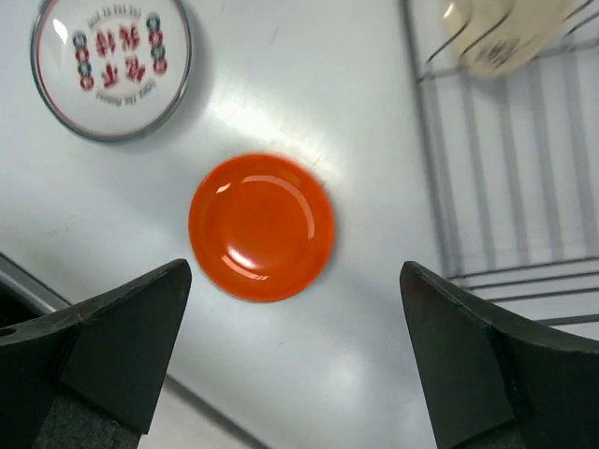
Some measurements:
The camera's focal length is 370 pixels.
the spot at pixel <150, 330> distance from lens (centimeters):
11.2
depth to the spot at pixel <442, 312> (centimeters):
10.2
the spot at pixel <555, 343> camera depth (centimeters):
6.6
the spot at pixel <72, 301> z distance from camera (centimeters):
42.6
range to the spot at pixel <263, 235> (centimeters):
38.4
